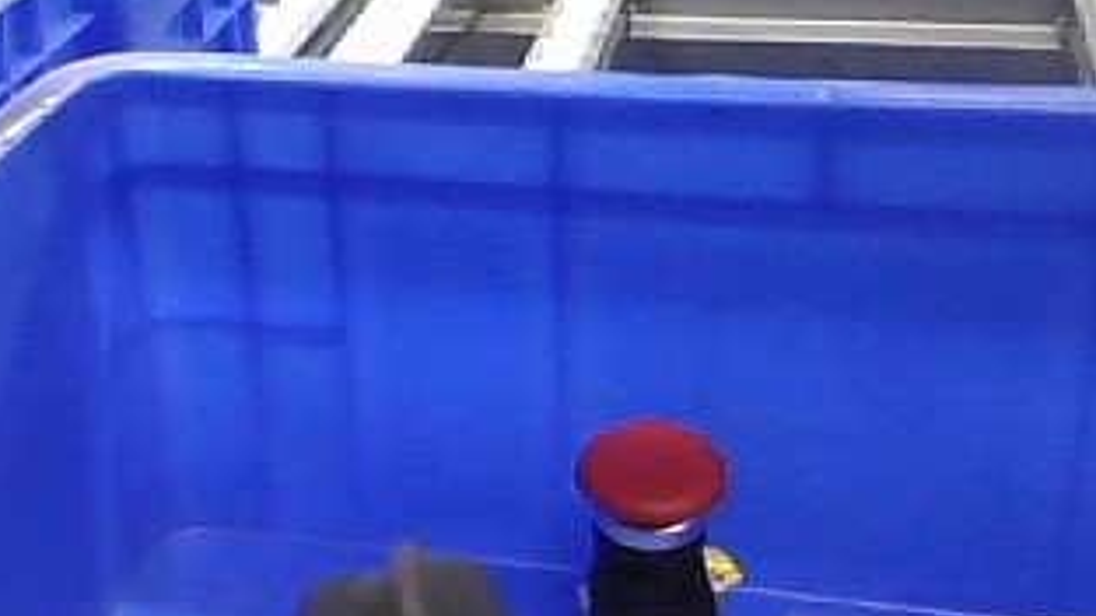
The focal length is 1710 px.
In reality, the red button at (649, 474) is 4 cm wide.
